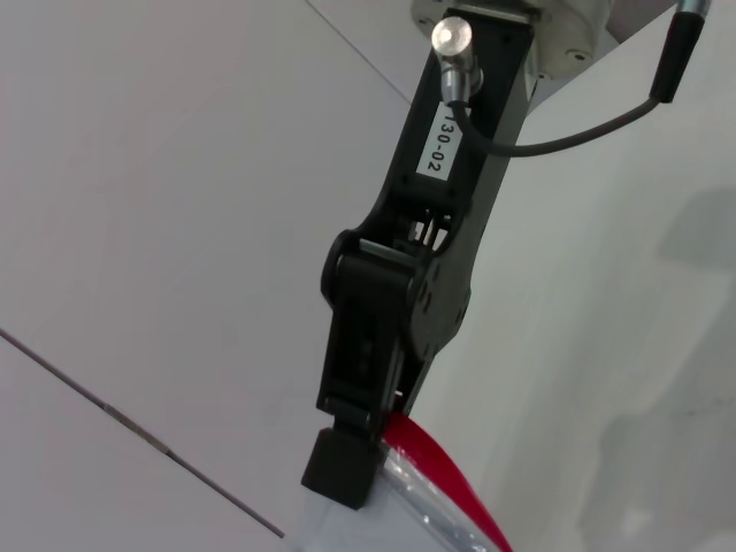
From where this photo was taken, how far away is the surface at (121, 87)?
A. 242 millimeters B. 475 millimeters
B
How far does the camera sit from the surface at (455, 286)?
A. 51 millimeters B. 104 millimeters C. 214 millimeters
C
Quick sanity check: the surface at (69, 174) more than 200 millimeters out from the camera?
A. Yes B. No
A
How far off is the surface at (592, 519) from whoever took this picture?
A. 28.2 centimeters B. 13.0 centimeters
A
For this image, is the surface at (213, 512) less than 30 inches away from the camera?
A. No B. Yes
B
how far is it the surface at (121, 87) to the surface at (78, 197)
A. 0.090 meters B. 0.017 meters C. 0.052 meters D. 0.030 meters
A
